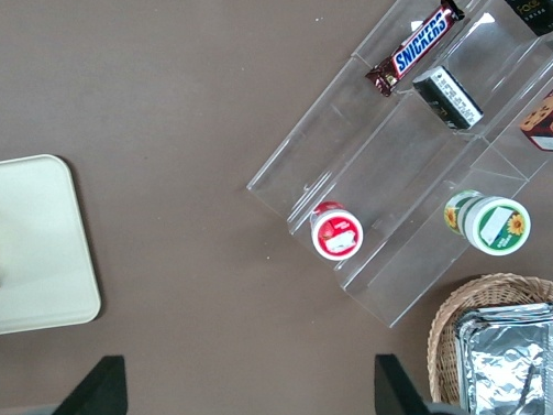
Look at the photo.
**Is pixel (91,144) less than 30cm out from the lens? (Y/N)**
N

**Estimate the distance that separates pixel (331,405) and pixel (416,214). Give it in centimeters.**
About 33cm

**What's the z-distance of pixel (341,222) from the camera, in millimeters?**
About 413mm

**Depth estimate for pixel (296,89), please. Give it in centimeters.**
About 59cm

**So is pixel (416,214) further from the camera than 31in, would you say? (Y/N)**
N

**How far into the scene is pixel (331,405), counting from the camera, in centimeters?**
About 68cm

